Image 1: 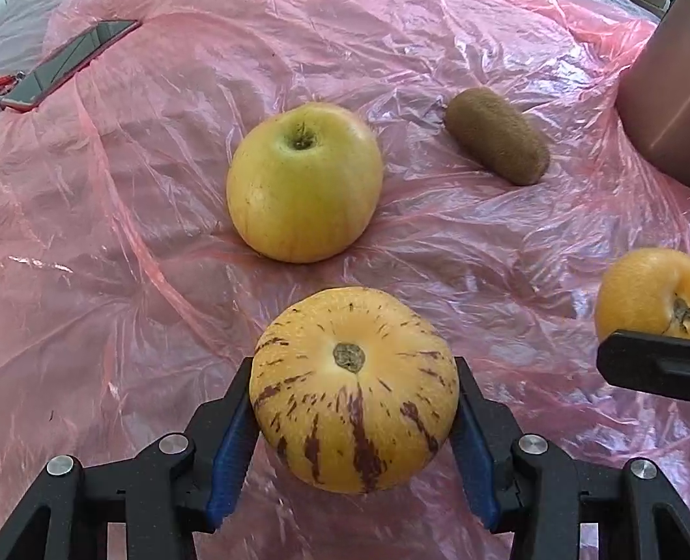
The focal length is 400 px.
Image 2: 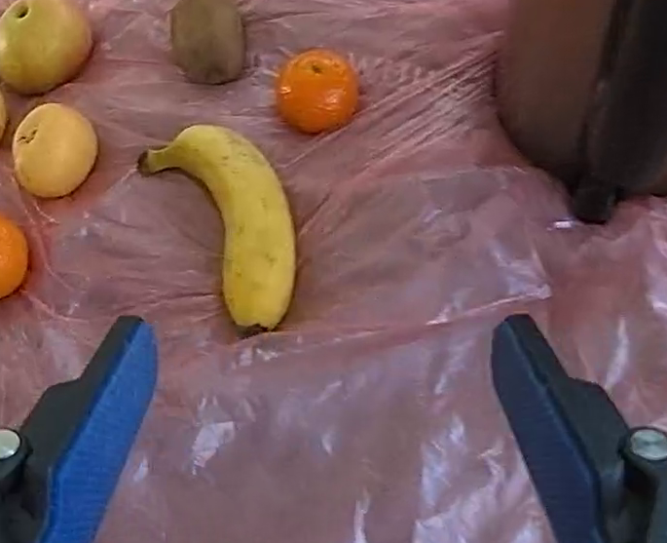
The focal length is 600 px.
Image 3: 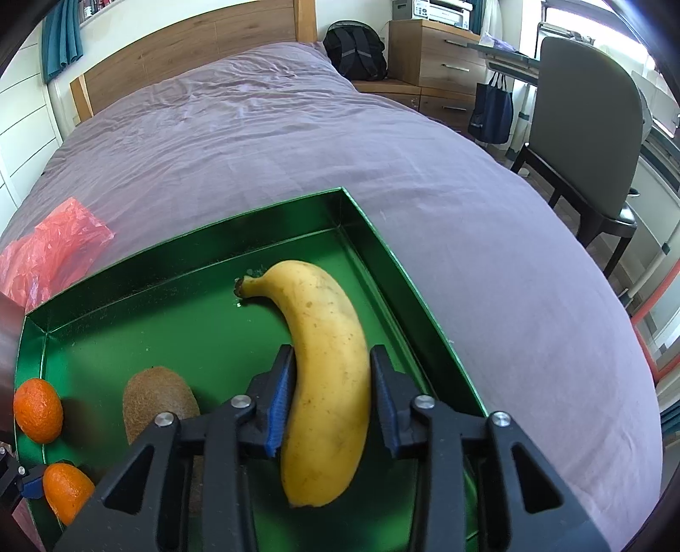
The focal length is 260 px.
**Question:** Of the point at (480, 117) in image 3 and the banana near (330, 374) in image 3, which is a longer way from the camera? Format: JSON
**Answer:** {"estimate": "point at (480, 117) in image 3"}

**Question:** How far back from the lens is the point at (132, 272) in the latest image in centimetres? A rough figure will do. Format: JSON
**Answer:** {"estimate_cm": 14}

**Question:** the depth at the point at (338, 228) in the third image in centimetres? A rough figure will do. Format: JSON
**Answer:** {"estimate_cm": 17}

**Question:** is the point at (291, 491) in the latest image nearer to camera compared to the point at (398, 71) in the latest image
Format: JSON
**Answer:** {"estimate": true}

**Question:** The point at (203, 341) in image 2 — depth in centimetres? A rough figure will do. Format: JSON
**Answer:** {"estimate_cm": 25}

